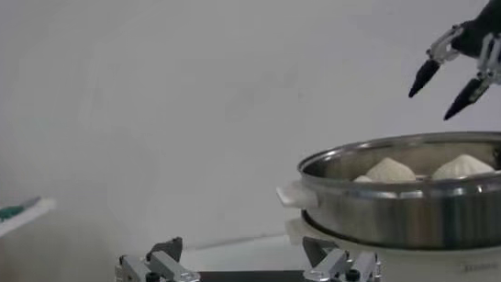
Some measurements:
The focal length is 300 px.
7.2 cm wide hole, the handle at 296,197 pass or not
Return a boolean. -> True
